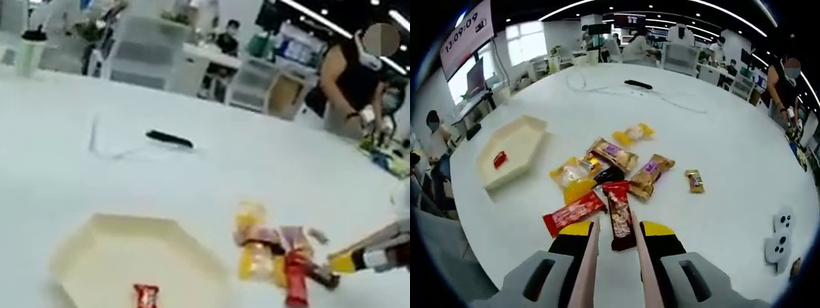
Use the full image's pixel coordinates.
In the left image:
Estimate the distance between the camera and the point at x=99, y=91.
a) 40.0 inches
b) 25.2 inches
a
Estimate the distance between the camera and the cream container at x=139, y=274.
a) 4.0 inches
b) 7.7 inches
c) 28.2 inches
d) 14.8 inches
d
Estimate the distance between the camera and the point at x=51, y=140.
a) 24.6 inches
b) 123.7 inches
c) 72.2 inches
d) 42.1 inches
a
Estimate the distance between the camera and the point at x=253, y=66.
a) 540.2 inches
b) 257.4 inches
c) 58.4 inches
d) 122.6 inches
d
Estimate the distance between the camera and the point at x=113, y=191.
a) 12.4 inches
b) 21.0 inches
b
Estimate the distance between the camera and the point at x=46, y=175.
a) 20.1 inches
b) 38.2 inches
a
